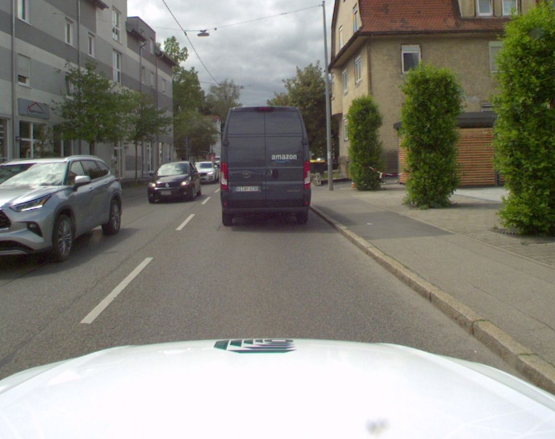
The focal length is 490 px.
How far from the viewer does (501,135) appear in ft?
25.9

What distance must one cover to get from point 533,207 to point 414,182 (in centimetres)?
484

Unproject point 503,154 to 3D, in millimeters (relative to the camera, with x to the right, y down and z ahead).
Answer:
(3760, -1101, 8336)

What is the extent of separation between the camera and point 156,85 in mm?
40389

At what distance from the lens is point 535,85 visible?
7.63 m

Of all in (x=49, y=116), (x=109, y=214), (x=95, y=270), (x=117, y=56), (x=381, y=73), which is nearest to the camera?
(x=95, y=270)

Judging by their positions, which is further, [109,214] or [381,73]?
[381,73]

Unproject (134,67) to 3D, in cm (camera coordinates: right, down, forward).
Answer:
(-1081, -1122, 3457)

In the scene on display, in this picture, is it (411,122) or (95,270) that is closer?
(95,270)

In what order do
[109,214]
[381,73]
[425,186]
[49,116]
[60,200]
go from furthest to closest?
1. [381,73]
2. [49,116]
3. [425,186]
4. [109,214]
5. [60,200]

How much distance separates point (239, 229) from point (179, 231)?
4.40 feet

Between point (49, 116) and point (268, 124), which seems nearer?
point (268, 124)

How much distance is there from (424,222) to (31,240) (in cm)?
742

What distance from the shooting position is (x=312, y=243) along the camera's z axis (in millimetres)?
9233

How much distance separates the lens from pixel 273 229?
1096 cm

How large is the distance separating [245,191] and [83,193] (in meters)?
3.38

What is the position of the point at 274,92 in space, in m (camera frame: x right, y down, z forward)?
(-0.33, -10.41, 39.34)

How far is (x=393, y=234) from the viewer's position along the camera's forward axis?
9107mm

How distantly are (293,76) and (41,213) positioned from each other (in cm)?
3521

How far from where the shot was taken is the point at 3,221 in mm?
6991

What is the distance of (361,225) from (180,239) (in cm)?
373

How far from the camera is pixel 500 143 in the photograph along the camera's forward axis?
8.16m

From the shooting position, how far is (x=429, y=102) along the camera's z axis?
1231 cm
